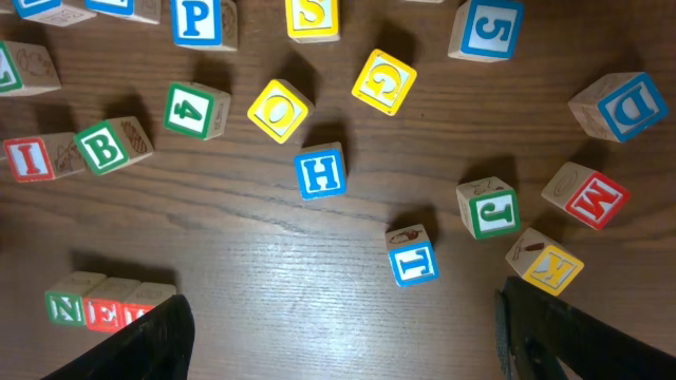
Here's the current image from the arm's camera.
A gripper sweeps horizontally across the image from the left edge to the right edge. Which does it pass first, the yellow cube located at (280, 110) or the block located at (386, 79)?
Options: the yellow cube | the block
the yellow cube
A stop to keep the small pale wooden cube located at (541, 260) from being shoved away by the gripper should go on which side of the small pale wooden cube located at (541, 260), left or right, in the camera's view?
Options: left | right
right
Sweeping the small pale wooden cube located at (541, 260) farther from the block located at (386, 79): fingers go on which side of the small pale wooden cube located at (541, 260), left or right, in the camera view?
Options: right | left
left
